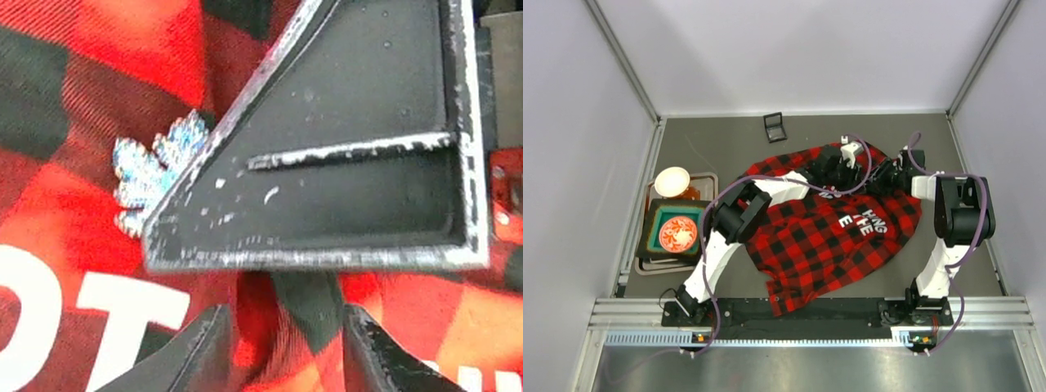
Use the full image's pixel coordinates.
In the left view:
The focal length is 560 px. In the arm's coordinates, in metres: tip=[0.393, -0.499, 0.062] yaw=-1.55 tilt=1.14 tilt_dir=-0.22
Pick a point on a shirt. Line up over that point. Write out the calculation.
Shirt: pixel (3, 46)
Going straight down, the gripper lands at: (262, 322)
Gap right in the picture ≈ -0.075 m
Gap up in the picture ≈ 0.067 m
Picture right, in the arm's axes = (cos(yaw), sin(yaw)) = (cos(-1.55), sin(-1.55)) = (0.021, -1.000)
Picture up, in the arm's axes = (-sin(yaw), cos(yaw)) = (1.000, 0.021)
Move = gap right × picture right + gap up × picture up = -0.075 × (0.021, -1.000) + 0.067 × (1.000, 0.021) = (0.065, 0.076) m
Target = tip + move = (0.393, -0.499) + (0.065, 0.076) = (0.458, -0.423) m
Distance to move = √(0.065² + 0.076²) = 0.100 m
Lined up to begin with (within 0.02 m)? 0.100 ≥ 0.02, so no
